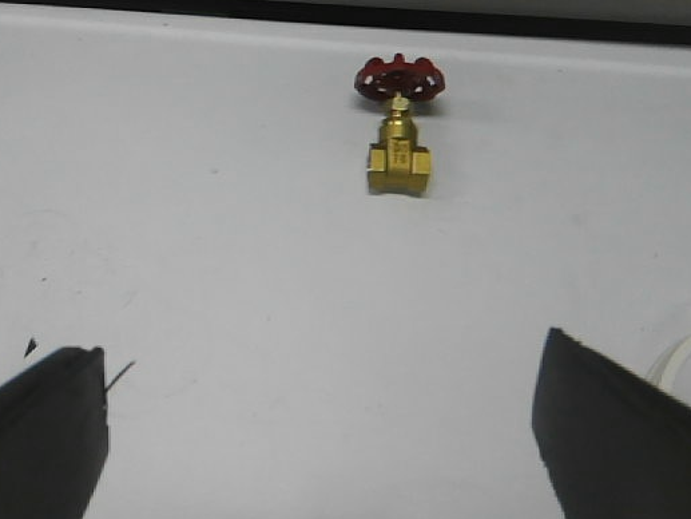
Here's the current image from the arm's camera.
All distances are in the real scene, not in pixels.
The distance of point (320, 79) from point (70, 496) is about 355 mm.
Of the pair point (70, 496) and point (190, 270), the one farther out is point (190, 270).
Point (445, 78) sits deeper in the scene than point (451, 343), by 71 mm.
